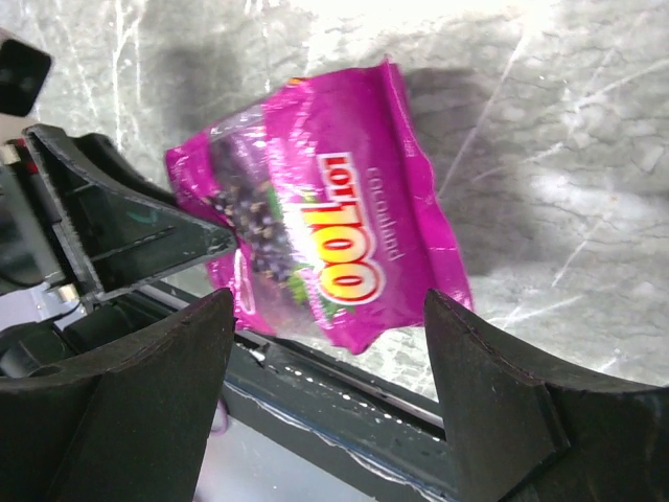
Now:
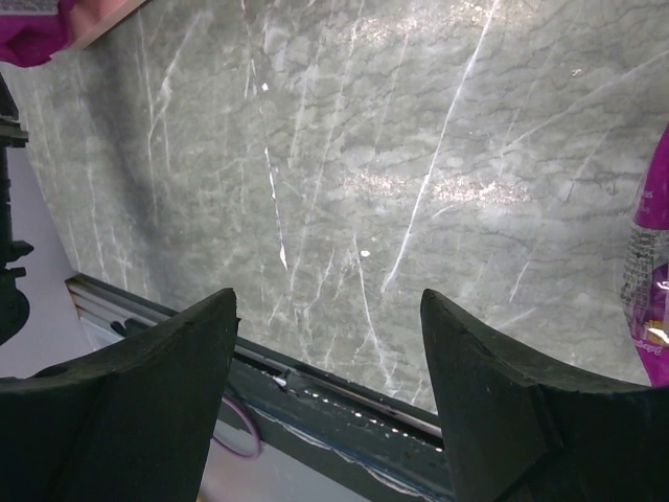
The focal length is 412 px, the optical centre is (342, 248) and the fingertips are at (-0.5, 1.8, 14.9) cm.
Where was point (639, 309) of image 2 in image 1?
out of view
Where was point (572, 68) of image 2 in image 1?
out of view
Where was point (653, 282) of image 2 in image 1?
out of view
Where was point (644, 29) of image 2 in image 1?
out of view
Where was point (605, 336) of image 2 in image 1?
[663, 332]
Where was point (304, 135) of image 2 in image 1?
[319, 68]
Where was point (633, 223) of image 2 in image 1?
out of view
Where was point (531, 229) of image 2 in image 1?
[597, 203]
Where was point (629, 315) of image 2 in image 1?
out of view
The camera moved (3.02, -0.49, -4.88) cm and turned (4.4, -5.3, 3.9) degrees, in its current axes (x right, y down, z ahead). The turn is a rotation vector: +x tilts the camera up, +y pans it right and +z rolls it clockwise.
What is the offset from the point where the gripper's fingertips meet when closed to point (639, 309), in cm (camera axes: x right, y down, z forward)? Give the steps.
Same point in image 1: out of view, so can't triangulate
Depth: about 16.5 cm
Right of the camera: about 12.1 cm
Down from the camera: about 2.5 cm
Offset = (right, down, depth) - fingertips = (12.1, 2.5, 16.5) - (-0.5, 1.8, 14.9) = (12.6, 0.7, 1.6) cm
Would closing now pinch that exact spot? no
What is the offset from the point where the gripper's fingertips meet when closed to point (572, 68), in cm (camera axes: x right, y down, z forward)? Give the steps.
Same point in image 1: out of view, so can't triangulate
Depth: about 19.2 cm
Right of the camera: about 10.9 cm
Down from the camera: about -8.5 cm
Offset = (right, down, depth) - fingertips = (10.9, -8.5, 19.2) - (-0.5, 1.8, 14.9) = (11.4, -10.3, 4.3) cm
Would closing now pinch that exact spot? no
